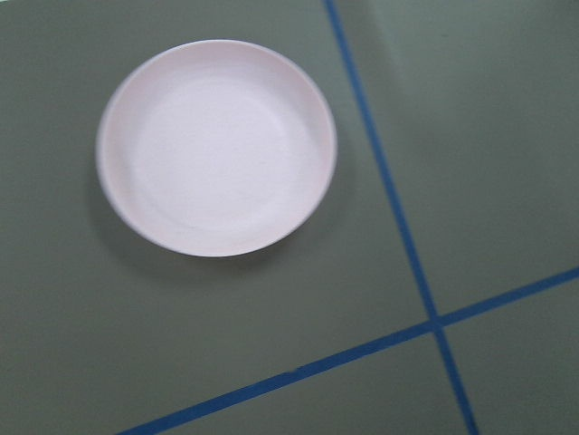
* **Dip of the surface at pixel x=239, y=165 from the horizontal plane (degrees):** 1
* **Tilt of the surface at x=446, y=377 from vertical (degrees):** 90
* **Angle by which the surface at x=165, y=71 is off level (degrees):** 23
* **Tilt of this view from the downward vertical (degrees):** 16
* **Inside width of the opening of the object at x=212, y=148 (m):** 0.19
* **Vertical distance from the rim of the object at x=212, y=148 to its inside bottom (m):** 0.02
